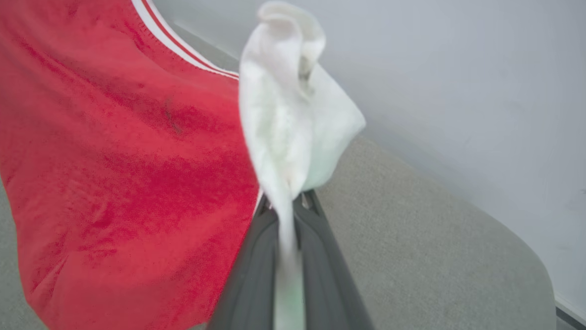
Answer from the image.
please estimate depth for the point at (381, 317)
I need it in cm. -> 25 cm.
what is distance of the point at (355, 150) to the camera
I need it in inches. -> The depth is 13 in.
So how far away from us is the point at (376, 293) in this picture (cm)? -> It's about 25 cm away.
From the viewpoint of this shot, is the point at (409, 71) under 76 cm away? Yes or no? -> yes
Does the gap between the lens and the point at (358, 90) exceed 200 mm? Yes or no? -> yes
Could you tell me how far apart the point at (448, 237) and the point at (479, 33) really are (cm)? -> ~28 cm
